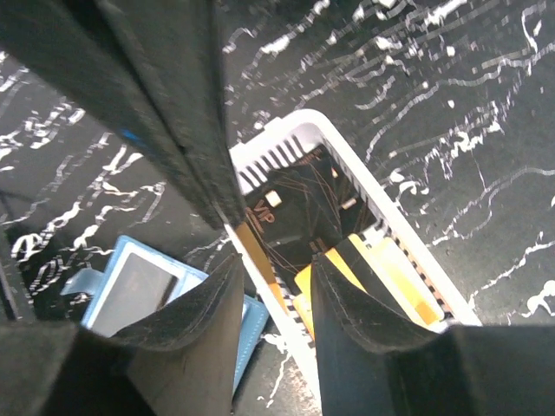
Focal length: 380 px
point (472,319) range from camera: 0.22 m.
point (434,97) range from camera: 0.30 m.
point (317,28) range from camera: 0.35 m.
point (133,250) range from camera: 0.33 m.
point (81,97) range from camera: 0.09 m.
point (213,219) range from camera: 0.12 m.
